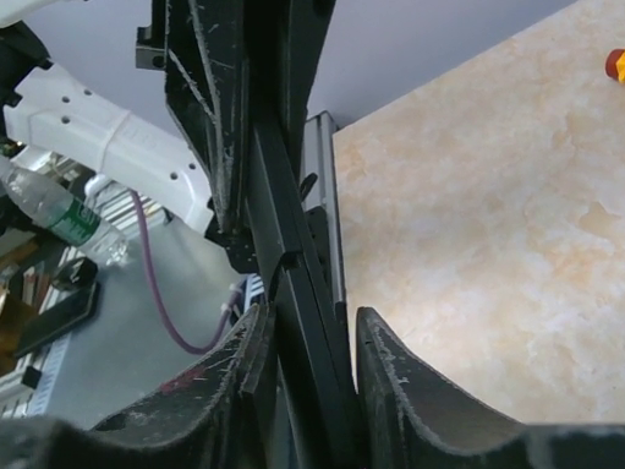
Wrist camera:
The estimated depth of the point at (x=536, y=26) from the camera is 25.1 in.
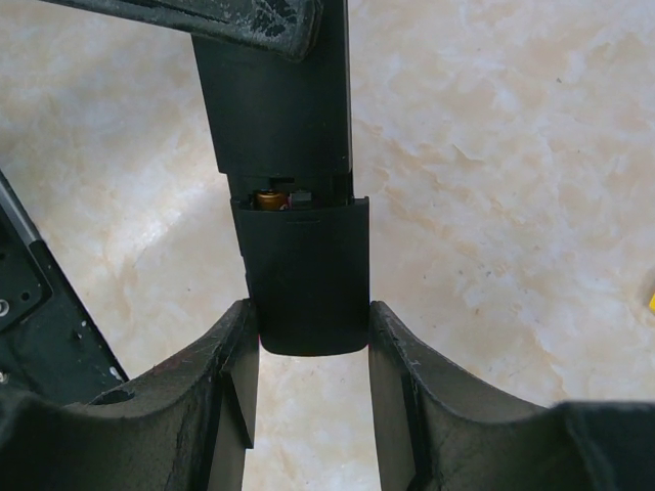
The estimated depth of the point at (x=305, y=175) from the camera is 4.4 in.
